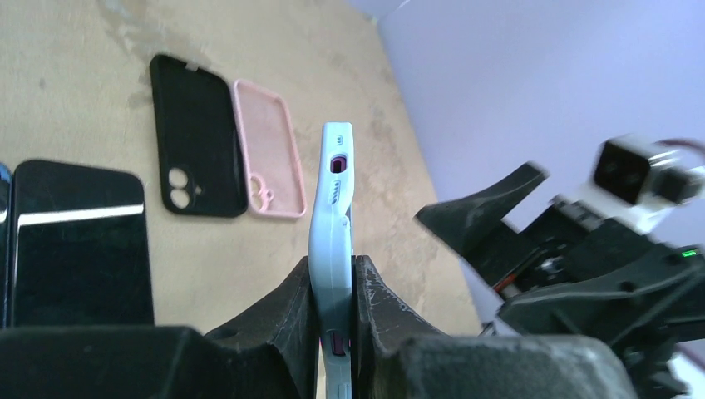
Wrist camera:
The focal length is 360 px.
Looking through the camera, the surface at (295, 61) is about twenty inches away.
Looking through the camera, the surface at (187, 211) is about eleven inches away.
Looking through the camera, the surface at (108, 145) is about ten inches away.
Looking through the camera, the surface at (158, 237) is about ten inches away.
Looking through the camera, the surface at (554, 56) is about twenty-five inches away.
Looking through the camera, the surface at (233, 100) is about fourteen inches away.
